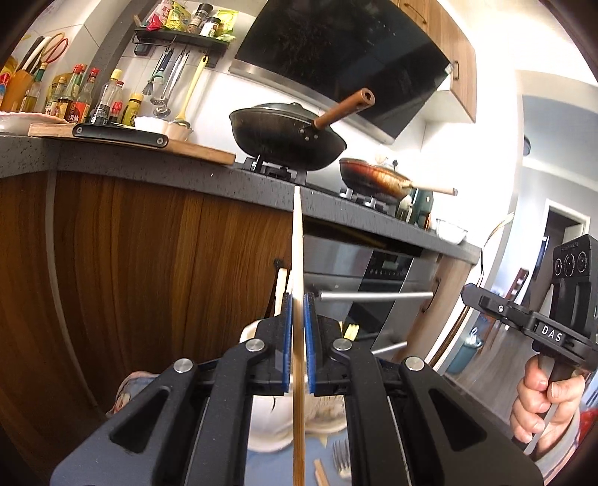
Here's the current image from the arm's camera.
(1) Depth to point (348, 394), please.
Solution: It's about 6.1 cm away.
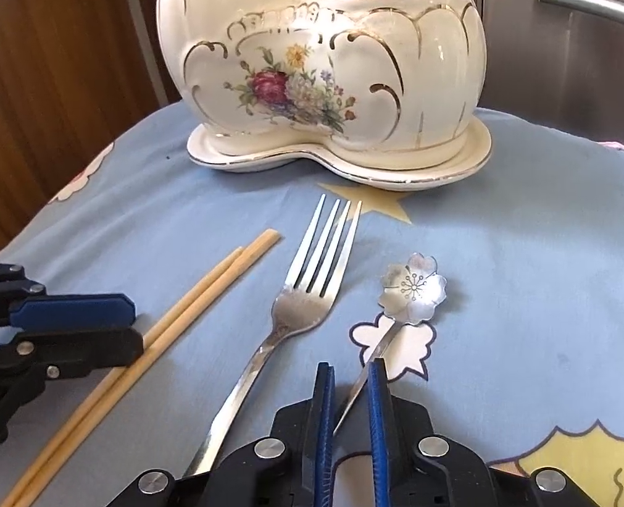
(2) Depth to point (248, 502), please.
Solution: It's about 6.0 cm away.
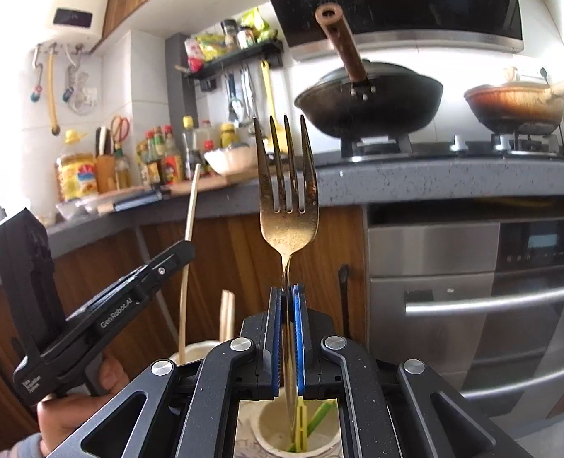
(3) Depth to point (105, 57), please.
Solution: It's about 76.7 cm away.
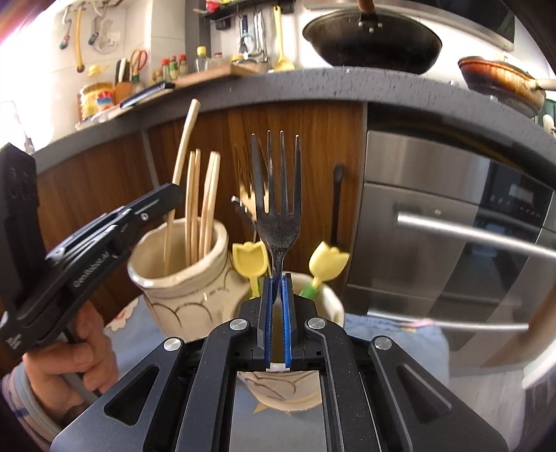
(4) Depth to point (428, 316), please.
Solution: It's about 35.2 cm away.
